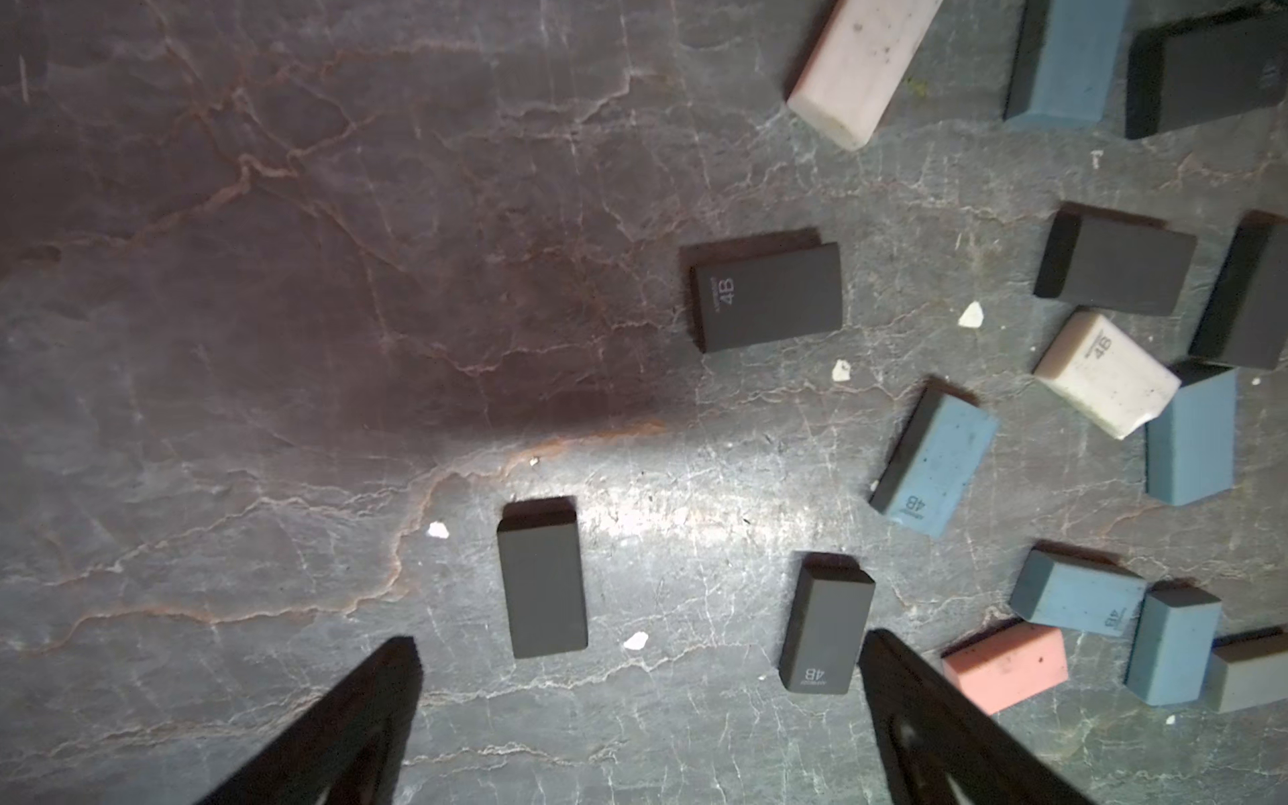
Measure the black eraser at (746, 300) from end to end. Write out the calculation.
True size ≈ 4.6 cm
Edge pixels: (691, 310), (841, 284)
Apparent size = √((841 - 691)² + (310 - 284)²) = 152 px
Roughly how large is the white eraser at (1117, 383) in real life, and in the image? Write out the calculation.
True size ≈ 4.7 cm
Edge pixels: (1056, 337), (1160, 415)
Apparent size = √((1160 - 1056)² + (415 - 337)²) = 130 px
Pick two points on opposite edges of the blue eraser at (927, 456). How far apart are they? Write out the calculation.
True size ≈ 2.7 cm
Edge pixels: (897, 440), (970, 479)
Apparent size = √((970 - 897)² + (479 - 440)²) = 83 px
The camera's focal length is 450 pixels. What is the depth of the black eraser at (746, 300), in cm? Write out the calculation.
Distance = focal length × true size / apparent size = 450 × 4.6 / 152 = 13.6 cm
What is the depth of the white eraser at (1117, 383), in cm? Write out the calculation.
Distance = focal length × true size / apparent size = 450 × 4.7 / 130 = 16.3 cm
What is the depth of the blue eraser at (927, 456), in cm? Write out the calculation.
Distance = focal length × true size / apparent size = 450 × 2.7 / 83 = 14.6 cm
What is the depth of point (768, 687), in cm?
17.7
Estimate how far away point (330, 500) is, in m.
0.143
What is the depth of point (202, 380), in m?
0.131
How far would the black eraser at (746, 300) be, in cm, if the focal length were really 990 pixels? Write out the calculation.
Distance = focal length × true size / apparent size = 990 × 4.6 / 152 = 30.0 cm
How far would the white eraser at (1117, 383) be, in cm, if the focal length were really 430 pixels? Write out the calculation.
Distance = focal length × true size / apparent size = 430 × 4.7 / 130 = 15.5 cm
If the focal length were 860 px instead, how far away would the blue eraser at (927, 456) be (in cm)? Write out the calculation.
Distance = focal length × true size / apparent size = 860 × 2.7 / 83 = 28.0 cm
